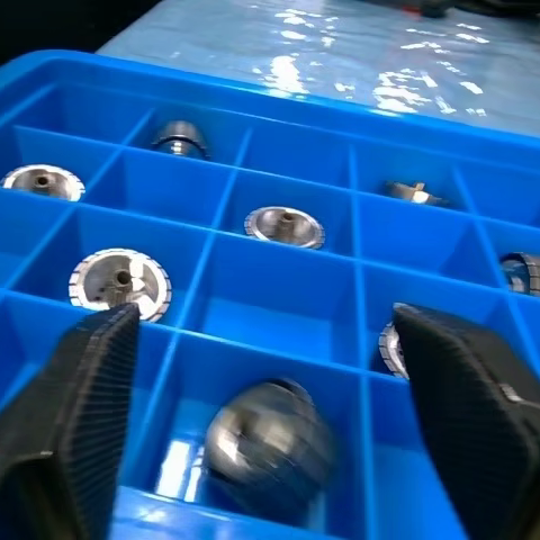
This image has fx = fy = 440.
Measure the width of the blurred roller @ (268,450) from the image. 3.3 cm
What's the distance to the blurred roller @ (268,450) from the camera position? 11.4 cm
